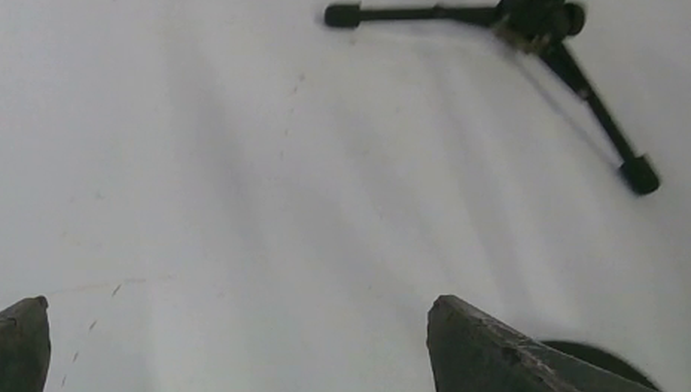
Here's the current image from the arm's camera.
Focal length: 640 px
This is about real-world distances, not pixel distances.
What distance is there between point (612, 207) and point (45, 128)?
31.3cm

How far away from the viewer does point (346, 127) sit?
36.4cm

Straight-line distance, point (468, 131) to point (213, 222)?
16.4cm

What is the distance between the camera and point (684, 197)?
40.8cm

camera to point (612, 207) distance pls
38.8cm

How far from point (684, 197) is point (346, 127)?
20.5cm

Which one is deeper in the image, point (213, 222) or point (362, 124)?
Point (362, 124)

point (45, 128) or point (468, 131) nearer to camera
Point (45, 128)

